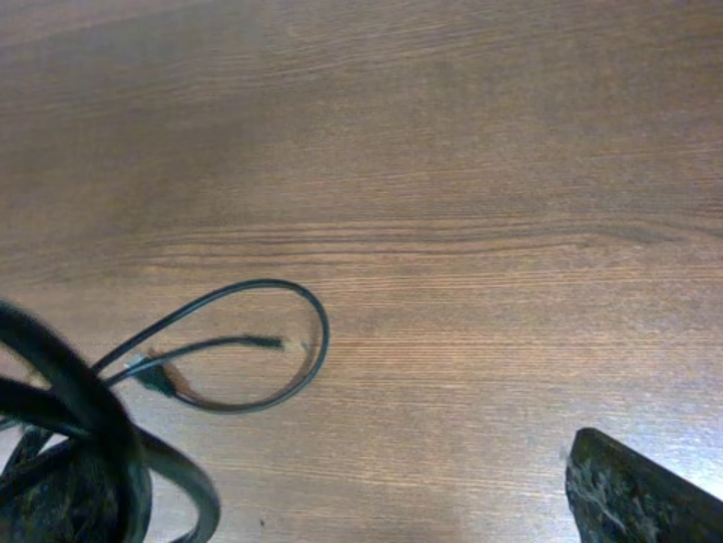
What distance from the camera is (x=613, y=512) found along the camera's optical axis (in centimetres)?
8.0

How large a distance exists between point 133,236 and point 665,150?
460 mm

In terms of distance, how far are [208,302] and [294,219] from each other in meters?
0.107

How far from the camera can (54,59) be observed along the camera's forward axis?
20.37 inches

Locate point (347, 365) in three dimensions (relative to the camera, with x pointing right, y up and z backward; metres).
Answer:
(-0.012, -0.077, -0.400)

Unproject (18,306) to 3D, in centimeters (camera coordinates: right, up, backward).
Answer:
(-34.5, -3.6, -48.2)

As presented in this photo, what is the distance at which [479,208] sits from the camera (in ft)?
1.291

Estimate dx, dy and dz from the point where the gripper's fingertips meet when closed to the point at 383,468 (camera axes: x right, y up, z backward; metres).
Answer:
(0.019, -0.119, -0.287)

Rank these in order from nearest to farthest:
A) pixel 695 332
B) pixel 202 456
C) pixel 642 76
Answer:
pixel 695 332 < pixel 642 76 < pixel 202 456

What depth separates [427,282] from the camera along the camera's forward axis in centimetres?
39.5

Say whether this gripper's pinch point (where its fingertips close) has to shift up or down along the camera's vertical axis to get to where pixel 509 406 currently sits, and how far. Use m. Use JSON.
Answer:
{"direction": "down", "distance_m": 0.066}

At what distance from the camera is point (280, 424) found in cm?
40.5

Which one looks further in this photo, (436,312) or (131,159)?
(131,159)

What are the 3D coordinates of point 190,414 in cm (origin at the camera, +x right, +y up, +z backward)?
(-15.0, -12.5, -42.4)

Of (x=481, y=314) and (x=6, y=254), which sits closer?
(x=481, y=314)

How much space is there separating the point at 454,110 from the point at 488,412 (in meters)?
0.244

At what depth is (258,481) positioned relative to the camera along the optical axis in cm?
40.3

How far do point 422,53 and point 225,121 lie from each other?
191mm

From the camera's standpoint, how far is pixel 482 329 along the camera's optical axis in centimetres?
38.0

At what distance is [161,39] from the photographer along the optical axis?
0.489 m

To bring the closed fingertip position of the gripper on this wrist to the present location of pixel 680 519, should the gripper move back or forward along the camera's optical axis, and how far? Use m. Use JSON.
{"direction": "back", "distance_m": 0.030}

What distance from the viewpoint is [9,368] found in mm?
473

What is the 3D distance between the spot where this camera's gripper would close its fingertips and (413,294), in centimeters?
30.4

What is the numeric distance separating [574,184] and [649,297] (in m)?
0.100

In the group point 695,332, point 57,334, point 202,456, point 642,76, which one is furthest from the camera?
point 57,334

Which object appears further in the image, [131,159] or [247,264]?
[131,159]

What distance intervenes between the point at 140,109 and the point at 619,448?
0.516m
